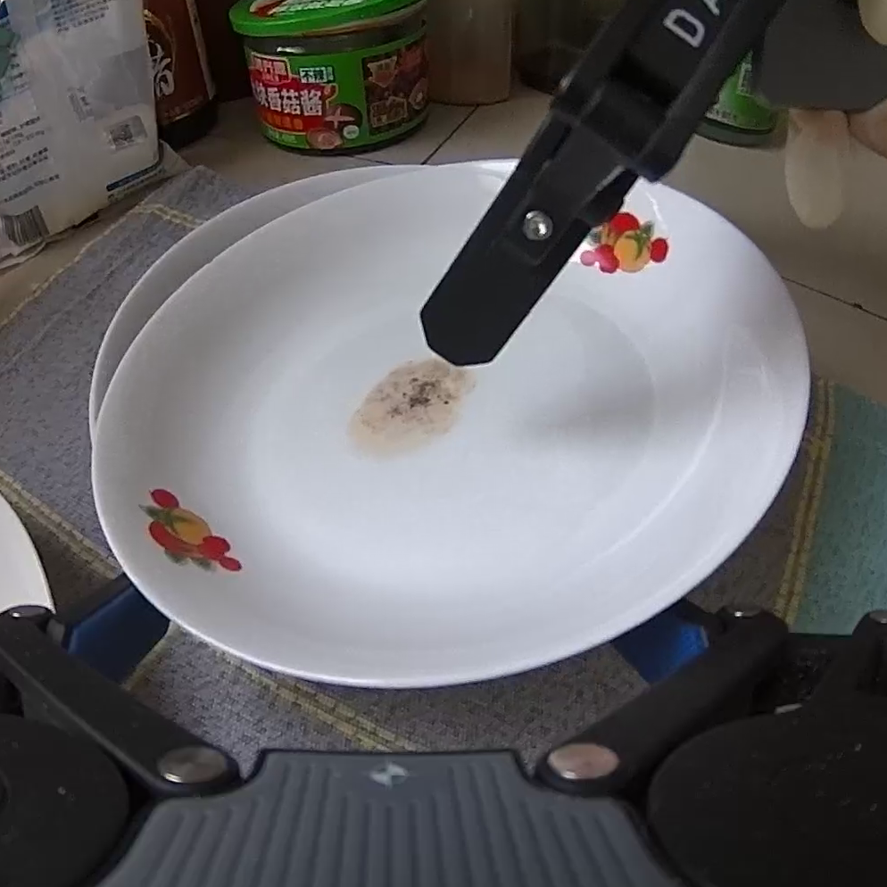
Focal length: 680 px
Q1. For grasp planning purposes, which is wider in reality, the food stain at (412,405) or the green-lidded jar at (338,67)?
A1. the green-lidded jar

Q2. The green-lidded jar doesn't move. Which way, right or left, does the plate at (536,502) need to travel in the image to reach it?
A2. left

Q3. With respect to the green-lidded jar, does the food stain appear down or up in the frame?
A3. down

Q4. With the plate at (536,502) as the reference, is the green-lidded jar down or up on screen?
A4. up

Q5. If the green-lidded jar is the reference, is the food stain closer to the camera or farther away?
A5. closer

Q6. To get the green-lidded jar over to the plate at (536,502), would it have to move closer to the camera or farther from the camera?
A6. closer

